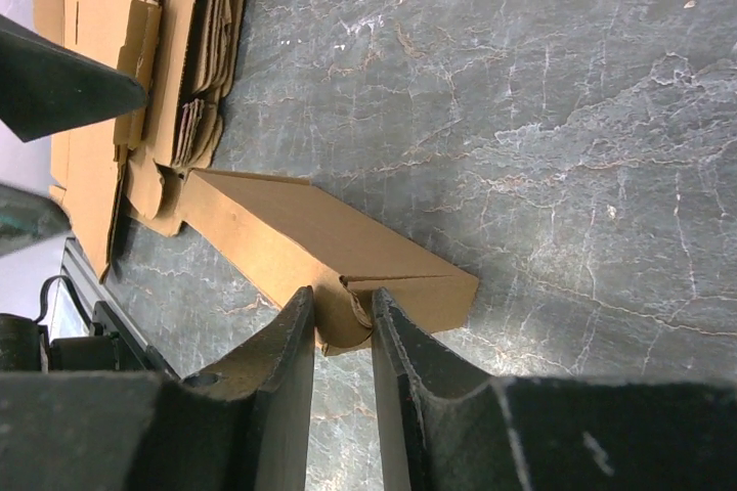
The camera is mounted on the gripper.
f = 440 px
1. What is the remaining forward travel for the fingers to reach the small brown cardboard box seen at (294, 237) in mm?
26
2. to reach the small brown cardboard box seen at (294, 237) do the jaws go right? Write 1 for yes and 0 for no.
0
